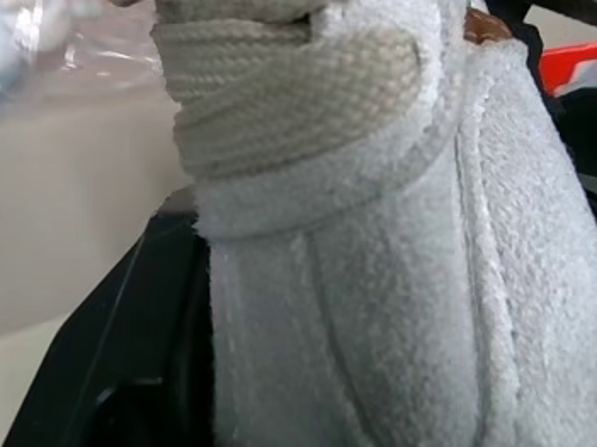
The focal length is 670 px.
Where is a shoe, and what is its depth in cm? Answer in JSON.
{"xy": [378, 260], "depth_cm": 5.6}
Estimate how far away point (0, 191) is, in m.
0.297
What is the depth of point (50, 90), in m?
0.343
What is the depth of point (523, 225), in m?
0.061
